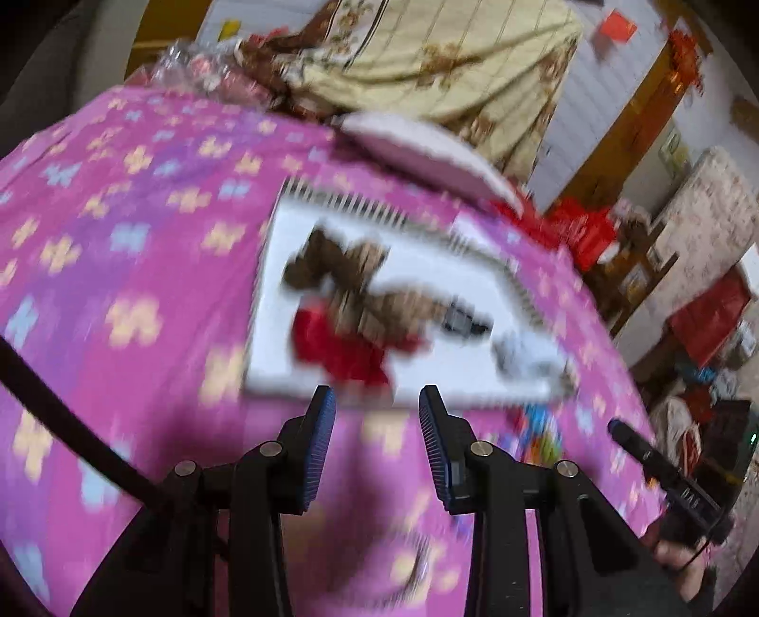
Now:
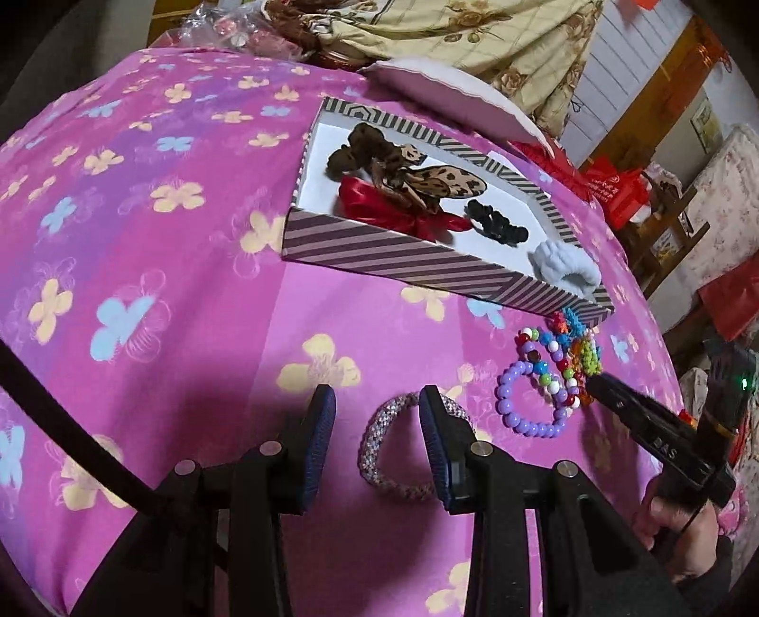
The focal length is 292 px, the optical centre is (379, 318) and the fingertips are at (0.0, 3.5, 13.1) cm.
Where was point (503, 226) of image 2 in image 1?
[466, 326]
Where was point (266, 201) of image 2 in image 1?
[220, 332]
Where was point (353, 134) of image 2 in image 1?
[309, 246]
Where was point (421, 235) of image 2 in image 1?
[379, 366]
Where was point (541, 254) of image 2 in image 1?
[504, 347]
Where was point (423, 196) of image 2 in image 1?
[383, 319]
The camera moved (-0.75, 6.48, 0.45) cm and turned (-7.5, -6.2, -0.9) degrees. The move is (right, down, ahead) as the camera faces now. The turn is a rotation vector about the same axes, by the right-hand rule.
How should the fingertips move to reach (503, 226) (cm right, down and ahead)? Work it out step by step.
Match in image 1: (466, 326)
Lens distortion: too large to triangulate
Estimated depth: about 27.2 cm
Right of the camera: about 12.8 cm
Down from the camera: about -9.5 cm
From the fingertips = (right, down, depth) - fingertips = (12.8, -9.5, 27.2) - (0.0, 3.5, 13.1) = (12.8, -13.0, 14.1) cm
If I closed now, would that point be between the fingertips? no
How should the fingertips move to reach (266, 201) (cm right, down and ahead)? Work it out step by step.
Match in image 1: (220, 332)
Lens distortion: too large to triangulate
Estimated depth: about 17.1 cm
Right of the camera: about -7.5 cm
Down from the camera: about -7.7 cm
From the fingertips = (right, down, depth) - fingertips = (-7.5, -7.7, 17.1) - (0.0, 3.5, 13.1) = (-7.5, -11.2, 4.0) cm
If I closed now, would that point be between the fingertips? no
